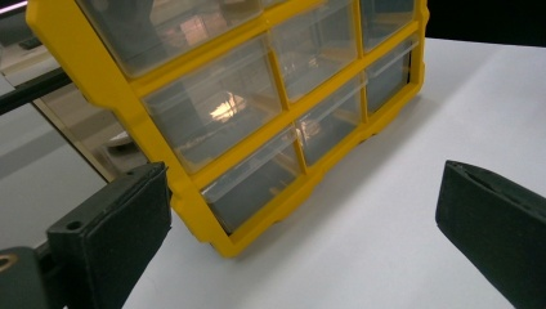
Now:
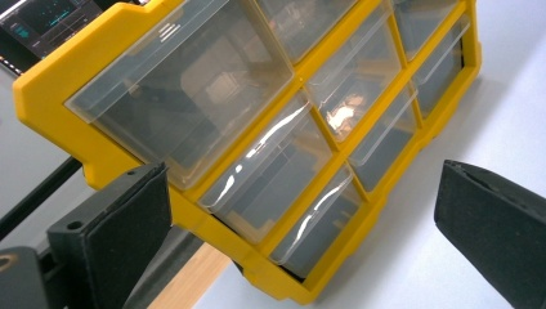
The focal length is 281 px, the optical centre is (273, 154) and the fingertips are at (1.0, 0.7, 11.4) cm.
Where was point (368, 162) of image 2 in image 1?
[313, 138]
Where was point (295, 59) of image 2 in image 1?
[266, 4]
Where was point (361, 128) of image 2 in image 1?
[313, 96]
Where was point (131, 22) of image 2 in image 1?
out of view
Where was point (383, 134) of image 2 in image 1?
[331, 108]
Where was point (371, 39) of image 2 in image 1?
[336, 13]
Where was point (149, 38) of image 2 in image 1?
out of view
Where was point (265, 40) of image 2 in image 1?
out of view
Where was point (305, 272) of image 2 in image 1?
[233, 227]
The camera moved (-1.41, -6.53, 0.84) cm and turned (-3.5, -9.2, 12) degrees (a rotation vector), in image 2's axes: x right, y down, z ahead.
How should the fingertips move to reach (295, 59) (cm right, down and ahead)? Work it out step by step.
Same point in image 1: (266, 4)
Lens distortion: small
With the camera's turn undone = (266, 4) rotated by (3.5, 9.2, -12) degrees = (277, -19)
Shift in y = -19 − 59 = -78 px
Pixels from centre = -19 − 154 = -173 px
Depth = (focal length × move down − pixels from centre × move ahead) / shift = (281 × (-6.53) − (-173) × 0.84) / (-78) = (-1834.93 − (-145.32)) / (-78) = -1689.61 / (-78) = 21.7 cm
Right of the camera = (x − centre x) × depth / focal length = (295 − 273) × 21.7 / 281 = 1.7 cm
Down from the camera = (y − centre y) × depth / focal length = (59 − 154) × 21.7 / 281 = -7.3 cm
From the fingertips = (right, down, depth) − fingertips = (1.7, -7.3, 21.7) − (1.0, 0.7, 11.4) = (0.7, -8.0, 10.3) cm
Between the fingers? no
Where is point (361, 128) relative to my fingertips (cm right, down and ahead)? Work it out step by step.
Same point in image 1: (313, 96)
Lens distortion: small
With the camera's turn undone = (313, 96) rotated by (3.5, 9.2, -12) degrees = (346, 63)
Shift in y = 63 − 128 = -65 px
Pixels from centre = 63 − 154 = -91 px
Depth = (focal length × move down − pixels from centre × move ahead) / shift = (281 × (-6.53) − (-91) × 0.84) / (-65) = (-1834.93 − (-76.44)) / (-65) = -1758.49 / (-65) = 27.1 cm
Right of the camera = (x − centre x) × depth / focal length = (361 − 273) × 27.1 / 281 = 8.5 cm
Down from the camera = (y − centre y) × depth / focal length = (128 − 154) × 27.1 / 281 = -2.5 cm
From the fingertips = (right, down, depth) − fingertips = (8.5, -2.5, 27.1) − (1.0, 0.7, 11.4) = (7.5, -3.2, 15.7) cm
Between the fingers? no
